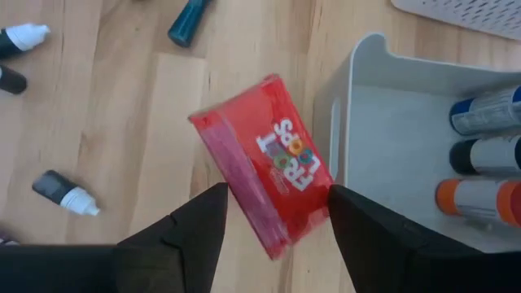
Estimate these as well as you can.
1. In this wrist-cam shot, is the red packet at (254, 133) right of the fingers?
No.
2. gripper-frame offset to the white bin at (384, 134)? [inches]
It's 4.3 in right, 0.8 in down and 5.7 in forward in the gripper's frame.
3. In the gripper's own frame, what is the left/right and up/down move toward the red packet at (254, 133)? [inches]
Go 0.5 in left and 0.9 in up.
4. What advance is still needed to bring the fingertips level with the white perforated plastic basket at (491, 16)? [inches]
It's 7.0 in.
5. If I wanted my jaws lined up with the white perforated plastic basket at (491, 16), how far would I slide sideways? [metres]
0.208 m right, more or less.
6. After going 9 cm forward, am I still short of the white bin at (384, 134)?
Yes.
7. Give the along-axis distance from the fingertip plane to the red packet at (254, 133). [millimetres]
6 mm ahead.
